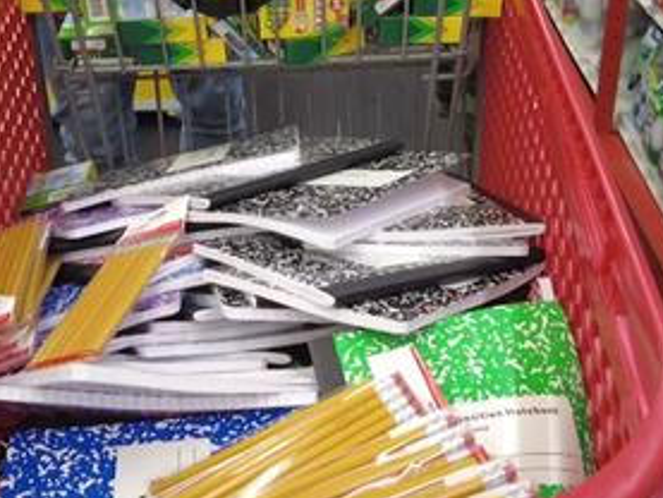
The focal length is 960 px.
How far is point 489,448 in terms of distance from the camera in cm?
83

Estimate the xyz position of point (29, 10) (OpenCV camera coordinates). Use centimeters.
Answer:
(-41, -32, 129)

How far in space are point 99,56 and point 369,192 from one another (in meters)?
0.45

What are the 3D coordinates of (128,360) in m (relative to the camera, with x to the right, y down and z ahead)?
(-0.21, 0.11, 0.98)

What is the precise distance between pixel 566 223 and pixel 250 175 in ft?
1.42

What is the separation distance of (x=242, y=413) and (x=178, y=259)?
198 mm

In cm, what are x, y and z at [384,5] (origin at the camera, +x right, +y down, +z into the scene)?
(7, -33, 131)

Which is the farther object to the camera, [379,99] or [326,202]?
[379,99]

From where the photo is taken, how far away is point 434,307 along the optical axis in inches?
40.5

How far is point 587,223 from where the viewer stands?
0.85m

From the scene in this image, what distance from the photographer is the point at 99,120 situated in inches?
54.3

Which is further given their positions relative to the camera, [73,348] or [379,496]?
[73,348]

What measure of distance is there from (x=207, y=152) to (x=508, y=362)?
0.60 meters

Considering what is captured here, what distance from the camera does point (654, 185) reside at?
256 cm

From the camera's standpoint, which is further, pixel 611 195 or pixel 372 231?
pixel 372 231

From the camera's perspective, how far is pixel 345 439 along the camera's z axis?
2.57 feet

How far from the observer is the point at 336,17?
4.38 ft

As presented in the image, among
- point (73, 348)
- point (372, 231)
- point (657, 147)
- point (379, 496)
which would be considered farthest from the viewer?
point (657, 147)

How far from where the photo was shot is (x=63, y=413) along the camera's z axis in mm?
998

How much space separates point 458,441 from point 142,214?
568 millimetres

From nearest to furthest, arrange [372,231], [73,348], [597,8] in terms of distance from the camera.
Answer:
[73,348]
[372,231]
[597,8]

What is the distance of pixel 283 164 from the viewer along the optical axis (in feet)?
4.20

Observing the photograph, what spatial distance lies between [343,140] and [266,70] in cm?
15
